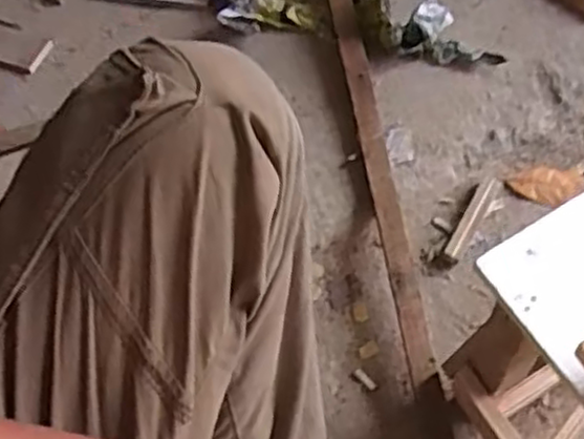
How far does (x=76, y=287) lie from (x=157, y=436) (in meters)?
0.09

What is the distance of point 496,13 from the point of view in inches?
43.89

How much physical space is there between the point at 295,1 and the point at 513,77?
1.100ft

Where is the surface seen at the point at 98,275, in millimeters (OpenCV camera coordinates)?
(-94, 28, 386)

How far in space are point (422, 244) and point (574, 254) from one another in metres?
0.33

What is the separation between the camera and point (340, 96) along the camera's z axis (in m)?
1.02

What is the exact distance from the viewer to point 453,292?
91.0 cm

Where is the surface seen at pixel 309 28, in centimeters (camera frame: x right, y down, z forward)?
(2.7, -26.9, 109.8)

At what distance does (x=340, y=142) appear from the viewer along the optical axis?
994mm

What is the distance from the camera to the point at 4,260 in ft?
1.29

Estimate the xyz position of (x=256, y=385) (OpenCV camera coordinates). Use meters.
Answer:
(-0.023, 0.108, 0.499)

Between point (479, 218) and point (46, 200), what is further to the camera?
point (479, 218)

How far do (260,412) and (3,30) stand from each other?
2.800 ft

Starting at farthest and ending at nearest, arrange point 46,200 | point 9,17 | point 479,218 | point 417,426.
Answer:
1. point 9,17
2. point 479,218
3. point 417,426
4. point 46,200

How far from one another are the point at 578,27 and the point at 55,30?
0.76 metres

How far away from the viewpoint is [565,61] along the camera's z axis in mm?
1050

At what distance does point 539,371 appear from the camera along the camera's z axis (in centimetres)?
75.4

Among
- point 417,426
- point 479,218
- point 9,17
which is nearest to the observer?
point 417,426

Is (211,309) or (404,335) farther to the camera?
(404,335)

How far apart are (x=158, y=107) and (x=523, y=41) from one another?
0.84 m

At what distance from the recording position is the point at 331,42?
106.2cm

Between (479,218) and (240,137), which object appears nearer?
(240,137)

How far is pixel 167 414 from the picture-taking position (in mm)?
409
